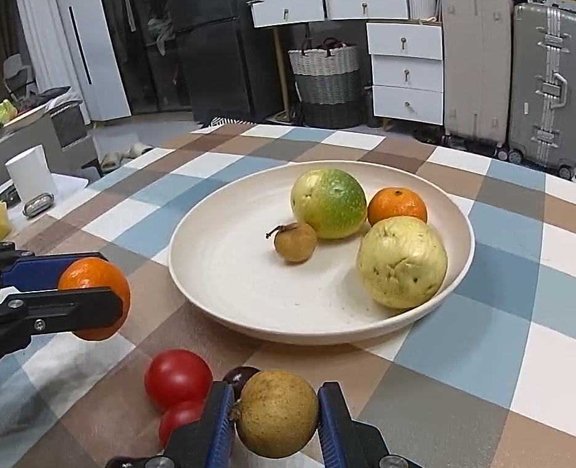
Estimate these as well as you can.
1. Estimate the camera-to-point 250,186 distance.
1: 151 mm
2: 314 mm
2
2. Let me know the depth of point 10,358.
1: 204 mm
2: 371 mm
1
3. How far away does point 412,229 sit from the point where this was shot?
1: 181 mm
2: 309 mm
1
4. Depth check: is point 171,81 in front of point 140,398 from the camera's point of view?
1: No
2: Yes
1
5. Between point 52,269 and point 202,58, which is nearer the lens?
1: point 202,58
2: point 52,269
2
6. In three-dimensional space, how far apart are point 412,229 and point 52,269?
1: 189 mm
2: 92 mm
1
